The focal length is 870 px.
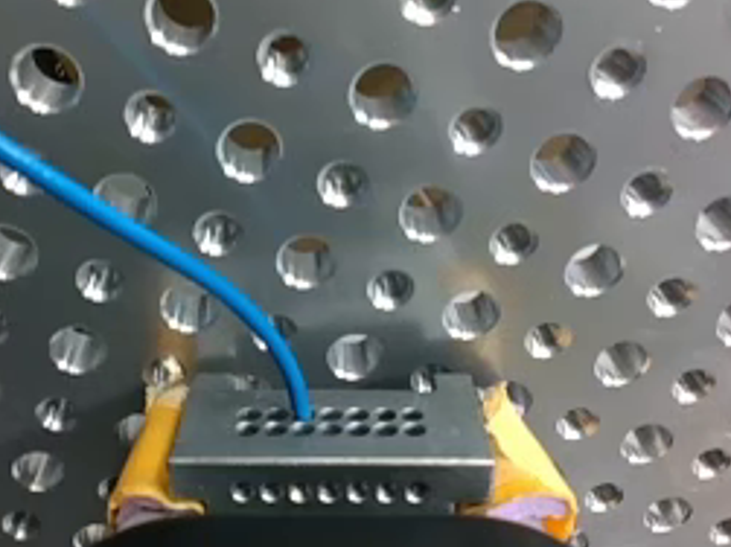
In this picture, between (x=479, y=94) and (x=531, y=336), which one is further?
(x=531, y=336)

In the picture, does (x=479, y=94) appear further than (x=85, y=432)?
No

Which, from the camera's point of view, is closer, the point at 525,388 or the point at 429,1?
the point at 429,1

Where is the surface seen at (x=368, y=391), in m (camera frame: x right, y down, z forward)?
(0.000, 0.016, 0.116)

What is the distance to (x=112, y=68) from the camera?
11.6 cm

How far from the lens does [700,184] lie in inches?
5.26

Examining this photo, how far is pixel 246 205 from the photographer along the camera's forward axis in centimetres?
12.8

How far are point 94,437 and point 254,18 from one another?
0.256 ft

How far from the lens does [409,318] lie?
0.465ft

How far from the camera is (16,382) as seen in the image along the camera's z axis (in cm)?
14.1

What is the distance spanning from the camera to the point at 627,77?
12.5 cm

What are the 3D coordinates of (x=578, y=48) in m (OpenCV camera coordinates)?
(0.028, -0.030, 0.121)

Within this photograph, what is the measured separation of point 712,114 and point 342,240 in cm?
5.6

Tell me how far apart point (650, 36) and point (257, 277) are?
6.5cm

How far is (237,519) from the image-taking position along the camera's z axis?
8.8 cm

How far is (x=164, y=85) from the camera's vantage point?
0.385 feet

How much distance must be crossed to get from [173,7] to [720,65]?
7.5cm

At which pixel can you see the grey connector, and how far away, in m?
(333, 443), 0.105 m
